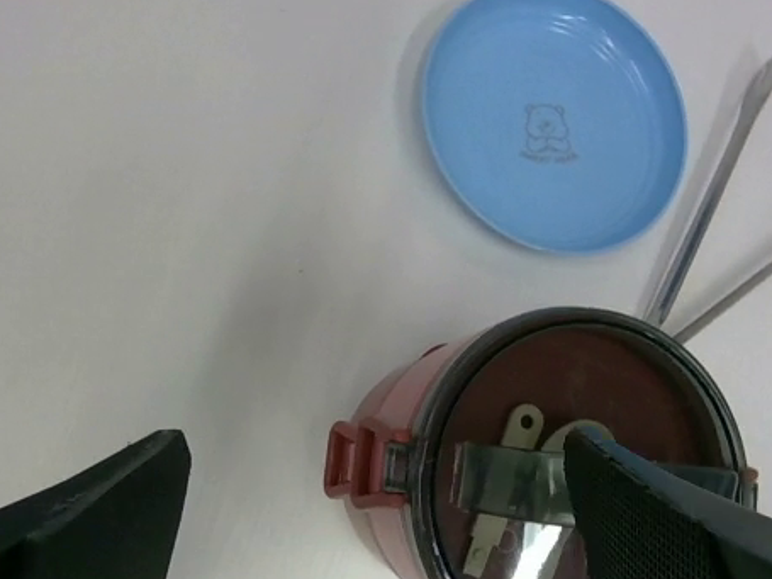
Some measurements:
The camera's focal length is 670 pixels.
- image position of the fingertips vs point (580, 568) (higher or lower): higher
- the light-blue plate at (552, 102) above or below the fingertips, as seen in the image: above
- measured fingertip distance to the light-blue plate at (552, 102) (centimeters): 41
